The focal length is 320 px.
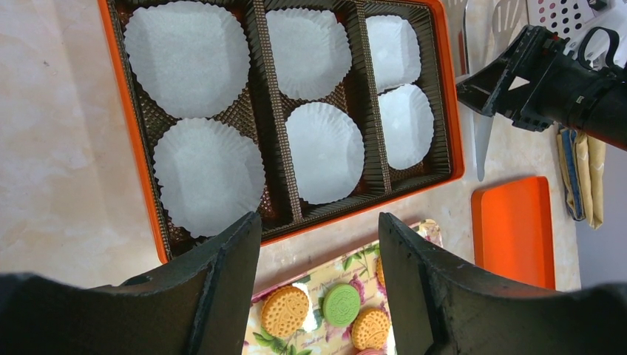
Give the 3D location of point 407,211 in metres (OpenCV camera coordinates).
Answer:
(0.111, 0.043, 0.399)

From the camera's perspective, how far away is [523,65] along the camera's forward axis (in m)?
0.343

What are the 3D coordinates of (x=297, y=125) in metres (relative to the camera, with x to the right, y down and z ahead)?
(-0.020, -0.050, 0.305)

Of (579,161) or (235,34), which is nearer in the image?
(235,34)

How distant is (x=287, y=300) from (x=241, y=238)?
0.660ft

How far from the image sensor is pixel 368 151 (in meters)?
0.326

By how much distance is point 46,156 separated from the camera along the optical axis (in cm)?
22.0

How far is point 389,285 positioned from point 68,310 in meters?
0.108

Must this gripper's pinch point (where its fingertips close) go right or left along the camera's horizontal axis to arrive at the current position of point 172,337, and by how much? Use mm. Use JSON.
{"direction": "left", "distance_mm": 28}

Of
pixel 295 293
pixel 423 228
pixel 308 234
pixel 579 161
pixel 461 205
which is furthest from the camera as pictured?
pixel 579 161

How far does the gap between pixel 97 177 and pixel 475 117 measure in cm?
46.9

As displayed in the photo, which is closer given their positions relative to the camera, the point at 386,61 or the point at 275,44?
the point at 275,44

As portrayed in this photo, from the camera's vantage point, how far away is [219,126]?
257 millimetres

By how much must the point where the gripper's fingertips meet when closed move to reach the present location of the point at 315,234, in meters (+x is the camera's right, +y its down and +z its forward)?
(-0.004, 0.040, 0.182)

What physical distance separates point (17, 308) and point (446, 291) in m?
0.072

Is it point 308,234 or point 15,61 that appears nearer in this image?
point 15,61

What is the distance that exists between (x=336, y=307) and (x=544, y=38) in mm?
355

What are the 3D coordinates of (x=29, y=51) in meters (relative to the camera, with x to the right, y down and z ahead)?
(-0.197, -0.086, 0.216)

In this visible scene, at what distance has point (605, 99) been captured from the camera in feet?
0.982

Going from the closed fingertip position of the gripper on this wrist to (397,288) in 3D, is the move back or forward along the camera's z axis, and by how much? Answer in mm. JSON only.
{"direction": "back", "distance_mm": 35}

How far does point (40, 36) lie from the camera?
219 mm

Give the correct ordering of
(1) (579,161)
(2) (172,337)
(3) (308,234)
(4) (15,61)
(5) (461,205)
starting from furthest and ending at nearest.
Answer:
(1) (579,161) > (5) (461,205) > (3) (308,234) > (4) (15,61) > (2) (172,337)

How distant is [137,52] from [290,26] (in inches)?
5.28

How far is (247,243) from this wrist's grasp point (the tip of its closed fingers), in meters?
0.040

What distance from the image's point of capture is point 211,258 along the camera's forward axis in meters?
0.090

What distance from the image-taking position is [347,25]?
0.313 metres

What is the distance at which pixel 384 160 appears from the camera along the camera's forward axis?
31.7 centimetres
